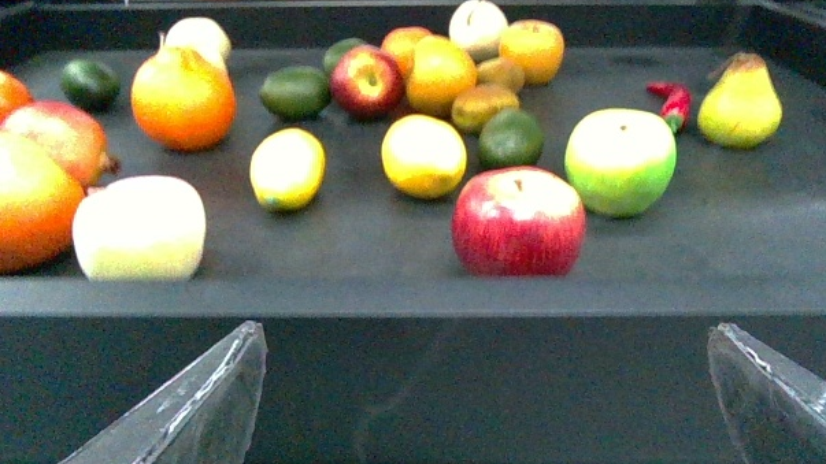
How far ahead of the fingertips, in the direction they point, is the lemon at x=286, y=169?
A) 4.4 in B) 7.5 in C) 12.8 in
C
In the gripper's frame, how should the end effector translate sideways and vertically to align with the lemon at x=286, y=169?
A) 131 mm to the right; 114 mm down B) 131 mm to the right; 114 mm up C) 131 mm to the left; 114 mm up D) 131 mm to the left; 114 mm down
D
